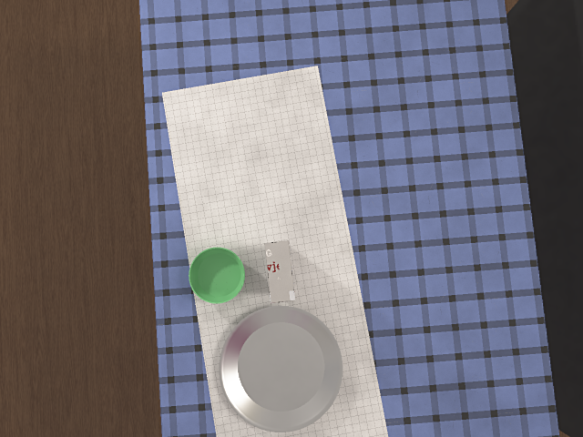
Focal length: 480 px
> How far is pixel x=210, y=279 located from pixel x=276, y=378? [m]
Around 0.16 m
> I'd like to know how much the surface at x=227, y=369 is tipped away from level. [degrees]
Around 28 degrees
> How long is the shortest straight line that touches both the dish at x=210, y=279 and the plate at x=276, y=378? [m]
Around 0.03 m
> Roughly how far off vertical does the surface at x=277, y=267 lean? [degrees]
Around 90 degrees
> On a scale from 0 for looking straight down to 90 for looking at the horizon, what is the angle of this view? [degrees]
Around 5 degrees
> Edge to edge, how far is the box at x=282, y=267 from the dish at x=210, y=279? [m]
Around 0.04 m
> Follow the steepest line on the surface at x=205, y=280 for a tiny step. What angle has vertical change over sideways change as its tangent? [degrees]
Around 0 degrees
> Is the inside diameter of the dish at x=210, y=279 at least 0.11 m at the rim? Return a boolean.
False
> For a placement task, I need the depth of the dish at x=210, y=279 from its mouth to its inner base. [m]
Around 0.02 m
